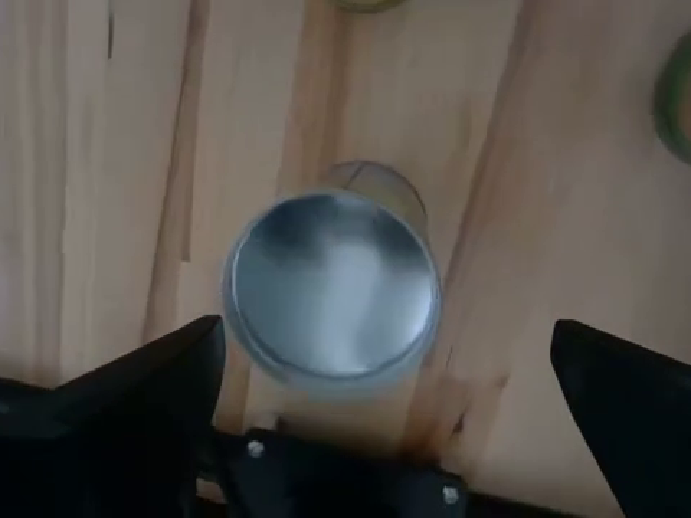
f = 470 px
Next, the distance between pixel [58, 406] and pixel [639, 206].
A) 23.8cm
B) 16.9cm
A)
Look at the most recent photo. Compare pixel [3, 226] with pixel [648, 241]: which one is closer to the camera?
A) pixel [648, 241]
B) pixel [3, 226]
A)
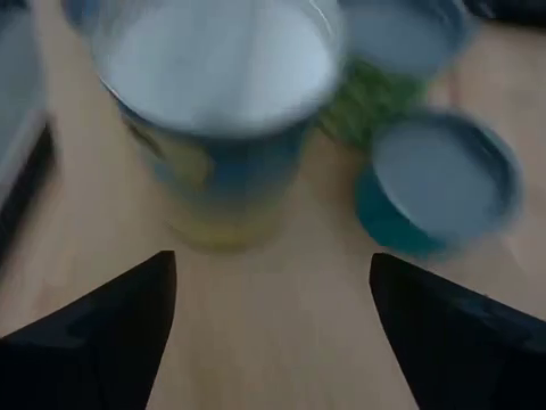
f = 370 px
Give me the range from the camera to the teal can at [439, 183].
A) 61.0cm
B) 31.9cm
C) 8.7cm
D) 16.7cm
D)
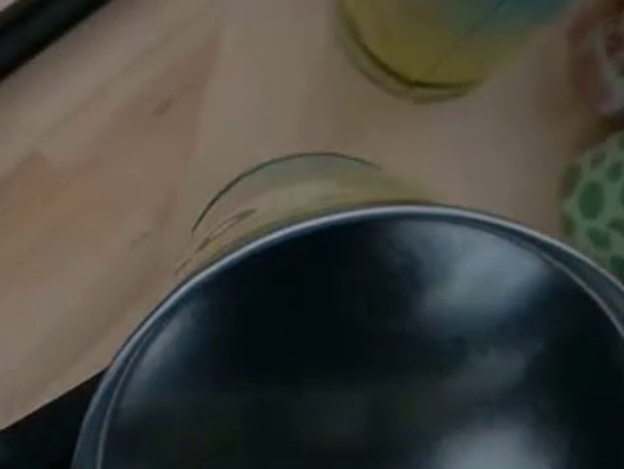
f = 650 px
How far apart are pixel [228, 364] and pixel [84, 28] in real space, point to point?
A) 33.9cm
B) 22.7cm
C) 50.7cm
A)
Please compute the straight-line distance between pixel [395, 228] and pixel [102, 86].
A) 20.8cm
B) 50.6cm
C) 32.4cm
C)
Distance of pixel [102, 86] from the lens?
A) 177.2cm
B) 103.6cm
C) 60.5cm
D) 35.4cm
D)
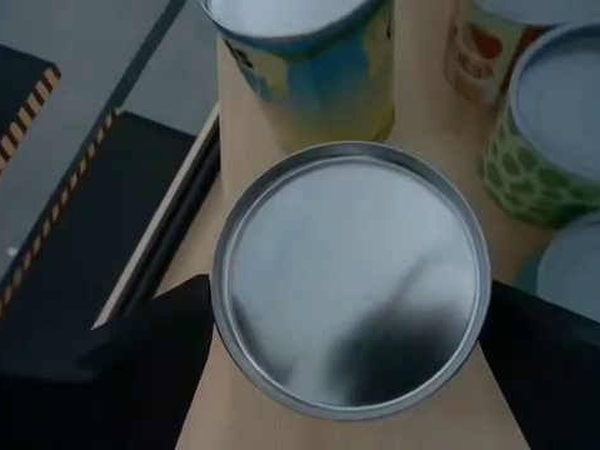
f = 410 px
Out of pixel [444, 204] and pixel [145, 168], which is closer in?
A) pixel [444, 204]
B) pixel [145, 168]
A)
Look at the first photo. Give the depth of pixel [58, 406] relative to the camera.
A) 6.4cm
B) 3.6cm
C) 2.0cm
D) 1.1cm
A)
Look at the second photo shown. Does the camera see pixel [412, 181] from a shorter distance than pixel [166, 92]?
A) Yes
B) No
B)
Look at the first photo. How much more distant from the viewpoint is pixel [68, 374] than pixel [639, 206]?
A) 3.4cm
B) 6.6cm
B)
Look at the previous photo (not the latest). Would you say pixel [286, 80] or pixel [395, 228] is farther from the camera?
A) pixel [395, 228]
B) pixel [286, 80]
B)
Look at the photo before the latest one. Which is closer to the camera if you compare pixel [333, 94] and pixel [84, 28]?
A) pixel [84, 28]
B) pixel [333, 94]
B)
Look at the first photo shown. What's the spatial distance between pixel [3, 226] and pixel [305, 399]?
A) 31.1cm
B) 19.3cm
B)
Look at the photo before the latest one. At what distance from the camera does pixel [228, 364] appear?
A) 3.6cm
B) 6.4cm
B)
